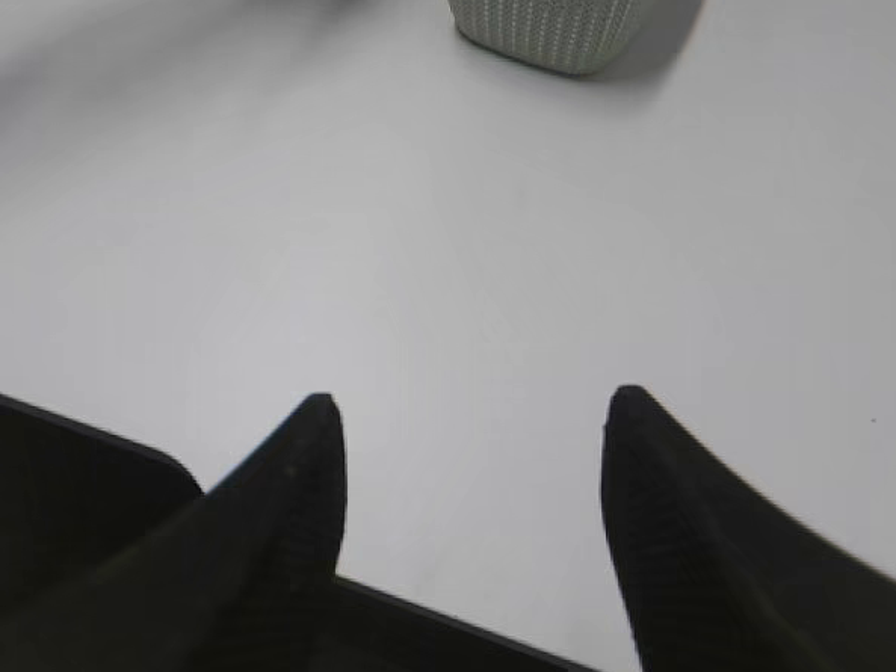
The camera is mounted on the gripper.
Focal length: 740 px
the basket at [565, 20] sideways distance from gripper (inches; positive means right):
2.5
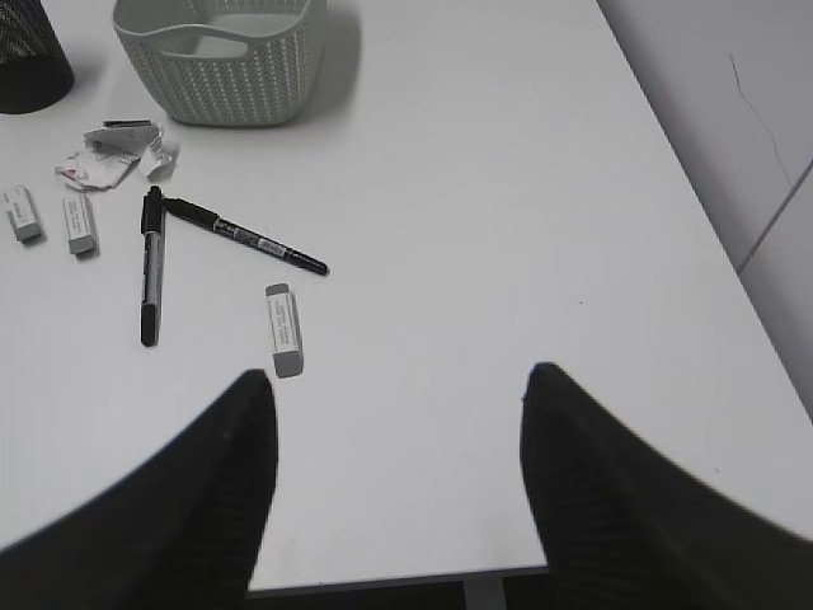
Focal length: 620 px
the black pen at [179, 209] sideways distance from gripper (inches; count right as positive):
-6.2
